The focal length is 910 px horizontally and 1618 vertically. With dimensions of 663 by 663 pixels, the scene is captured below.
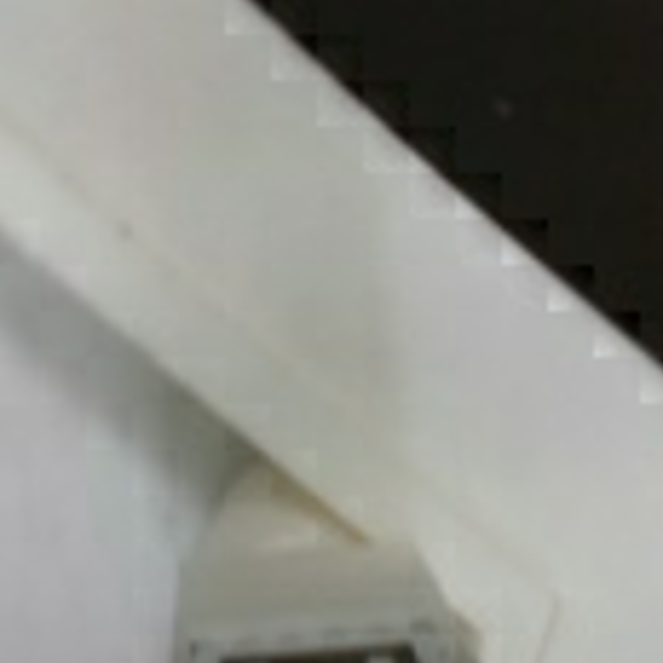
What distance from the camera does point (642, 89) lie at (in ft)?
0.47

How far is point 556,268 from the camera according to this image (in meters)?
0.14

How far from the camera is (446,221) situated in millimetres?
116

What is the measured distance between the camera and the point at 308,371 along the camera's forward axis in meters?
0.12

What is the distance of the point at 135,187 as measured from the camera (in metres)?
0.11

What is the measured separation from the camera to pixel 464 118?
14.2 centimetres

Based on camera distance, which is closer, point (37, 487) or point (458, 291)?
point (458, 291)

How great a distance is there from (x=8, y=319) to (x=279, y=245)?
0.165 feet

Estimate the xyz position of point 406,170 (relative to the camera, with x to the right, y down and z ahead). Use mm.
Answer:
(9, -11, 115)

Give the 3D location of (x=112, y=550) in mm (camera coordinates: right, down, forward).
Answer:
(-35, 20, 144)

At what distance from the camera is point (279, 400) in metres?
0.12

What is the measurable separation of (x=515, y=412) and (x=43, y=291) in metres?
0.07

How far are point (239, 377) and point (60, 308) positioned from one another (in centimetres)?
3.9

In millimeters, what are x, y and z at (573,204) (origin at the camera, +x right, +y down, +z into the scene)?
(37, -11, 144)

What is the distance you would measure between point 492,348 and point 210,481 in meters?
0.05

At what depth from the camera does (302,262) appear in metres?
0.12

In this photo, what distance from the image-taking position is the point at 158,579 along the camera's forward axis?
144 mm

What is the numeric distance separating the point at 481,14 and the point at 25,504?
0.272 feet

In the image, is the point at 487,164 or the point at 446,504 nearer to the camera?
the point at 446,504

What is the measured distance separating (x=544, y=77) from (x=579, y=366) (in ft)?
0.11

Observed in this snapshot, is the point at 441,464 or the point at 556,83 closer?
the point at 441,464
